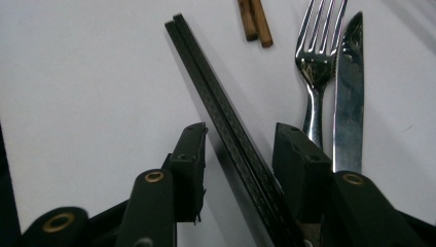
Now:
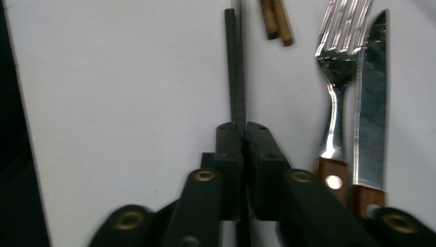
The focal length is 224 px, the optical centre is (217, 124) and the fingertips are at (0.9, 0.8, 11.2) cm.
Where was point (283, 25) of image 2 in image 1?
[262, 27]
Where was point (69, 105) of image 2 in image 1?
[46, 110]
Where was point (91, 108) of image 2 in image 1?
[68, 112]
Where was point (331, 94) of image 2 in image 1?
[309, 94]
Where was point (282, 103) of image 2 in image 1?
[262, 104]
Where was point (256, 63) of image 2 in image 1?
[236, 64]
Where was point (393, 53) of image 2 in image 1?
[367, 54]
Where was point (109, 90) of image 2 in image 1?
[88, 93]
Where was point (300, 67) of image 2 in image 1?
[280, 68]
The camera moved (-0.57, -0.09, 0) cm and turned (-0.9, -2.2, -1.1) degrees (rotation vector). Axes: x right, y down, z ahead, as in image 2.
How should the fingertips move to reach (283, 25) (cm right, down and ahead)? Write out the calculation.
Match in image 1: (262, 27)
Lens distortion: small
Corrected for the turn = (262, 27) rotated by (0.9, 2.2, 1.1) degrees = (273, 23)
Parallax in x = 273 − 283 = -10 px
Pixels from centre = 273 − 217 = 56 px
Depth = (focal length × move right − pixels from centre × move ahead) / parallax = (224 × (-0.57) − 56 × 0) / (-10) = (-127.68 − 0) / (-10) = -127.68 / (-10) = 12.8 cm
Right of the camera = (x − centre x) × depth / focal length = (283 − 217) × 12.8 / 224 = 3.8 cm
Down from the camera = (y − centre y) × depth / focal length = (25 − 124) × 12.8 / 224 = -5.7 cm
From the fingertips = (right, down, depth) − fingertips = (3.8, -5.7, 12.8) − (0.9, 0.8, 11.2) = (2.9, -6.5, 1.6) cm
Would closing now pinch that exact spot? no
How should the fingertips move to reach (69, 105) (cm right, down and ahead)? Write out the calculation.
Match in image 1: (46, 110)
Lens distortion: small
Corrected for the turn = (46, 110) rotated by (0.9, 2.2, 1.1) degrees = (59, 104)
Parallax in x = 59 − 69 = -10 px
Pixels from centre = 59 − 217 = -158 px
Depth = (focal length × move right − pixels from centre × move ahead) / parallax = (224 × (-0.57) − (-158) × 0) / (-10) = (-127.68 − 0) / (-10) = -127.68 / (-10) = 12.8 cm
Right of the camera = (x − centre x) × depth / focal length = (69 − 217) × 12.8 / 224 = -8.5 cm
Down from the camera = (y − centre y) × depth / focal length = (105 − 124) × 12.8 / 224 = -1.1 cm
From the fingertips = (right, down, depth) − fingertips = (-8.5, -1.1, 12.8) − (0.9, 0.8, 11.2) = (-9.4, -1.9, 1.6) cm
Would closing now pinch that exact spot? no
